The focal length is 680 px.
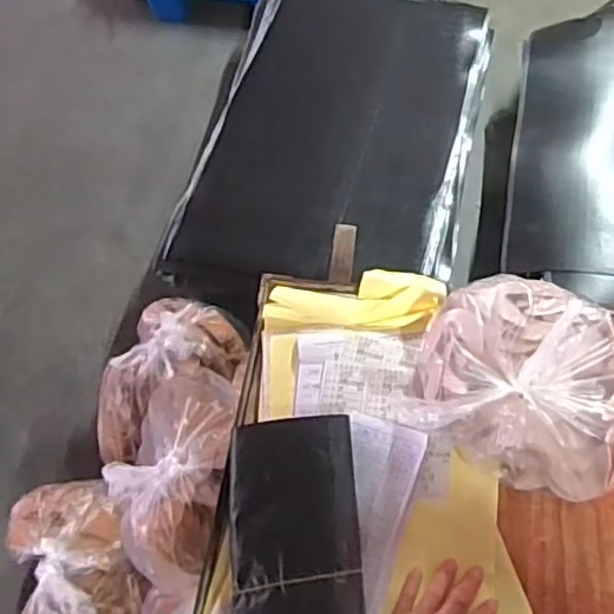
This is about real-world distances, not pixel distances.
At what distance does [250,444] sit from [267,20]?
53.33 inches

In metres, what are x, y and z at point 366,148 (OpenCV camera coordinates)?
(0.141, -0.366, 1.518)

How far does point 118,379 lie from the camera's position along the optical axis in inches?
54.39

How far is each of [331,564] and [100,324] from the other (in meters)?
1.147

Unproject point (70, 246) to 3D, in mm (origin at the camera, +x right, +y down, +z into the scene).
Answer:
(-589, -164, 1824)

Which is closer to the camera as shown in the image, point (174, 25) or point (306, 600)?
point (306, 600)

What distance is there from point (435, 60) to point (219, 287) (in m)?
0.781

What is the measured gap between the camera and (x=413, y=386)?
0.748 meters

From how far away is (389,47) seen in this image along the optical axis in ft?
5.507

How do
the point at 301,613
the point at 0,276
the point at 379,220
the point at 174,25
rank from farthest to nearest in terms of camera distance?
the point at 174,25
the point at 0,276
the point at 379,220
the point at 301,613

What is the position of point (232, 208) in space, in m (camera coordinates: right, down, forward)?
(-0.152, -0.216, 1.473)

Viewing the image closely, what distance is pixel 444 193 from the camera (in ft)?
4.749

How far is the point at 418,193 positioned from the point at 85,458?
88.3 centimetres

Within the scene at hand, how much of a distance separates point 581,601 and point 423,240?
2.871ft

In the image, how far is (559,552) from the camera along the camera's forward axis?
66.6 centimetres

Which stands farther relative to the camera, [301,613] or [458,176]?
[458,176]

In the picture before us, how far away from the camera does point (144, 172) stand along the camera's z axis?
1.867m

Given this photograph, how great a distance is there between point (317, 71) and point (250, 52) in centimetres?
19.0

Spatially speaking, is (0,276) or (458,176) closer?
(458,176)

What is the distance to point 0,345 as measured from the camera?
1703 mm

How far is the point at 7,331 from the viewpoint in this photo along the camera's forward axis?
1.729m

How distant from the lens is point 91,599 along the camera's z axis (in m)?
1.251

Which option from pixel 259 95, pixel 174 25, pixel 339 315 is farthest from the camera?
pixel 174 25
